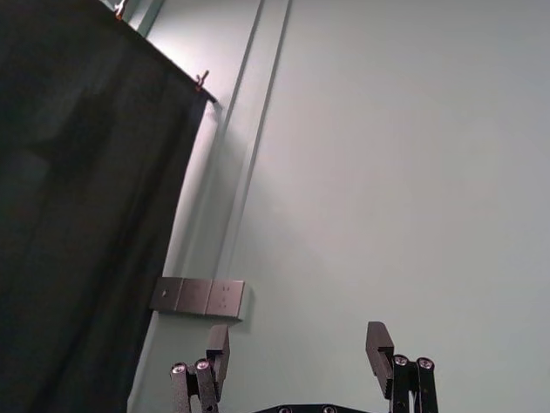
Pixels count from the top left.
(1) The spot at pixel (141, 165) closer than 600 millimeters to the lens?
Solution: no
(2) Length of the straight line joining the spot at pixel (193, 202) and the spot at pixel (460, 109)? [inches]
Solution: Approximately 29.9 inches.
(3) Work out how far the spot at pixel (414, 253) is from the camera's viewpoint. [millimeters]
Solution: Approximately 733 millimeters.
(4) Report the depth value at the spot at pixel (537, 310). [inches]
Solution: The spot at pixel (537, 310) sits about 24.0 inches away.
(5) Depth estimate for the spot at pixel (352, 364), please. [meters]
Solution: Its depth is about 0.675 meters.
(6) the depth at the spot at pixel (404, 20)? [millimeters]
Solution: Close to 1065 millimeters.
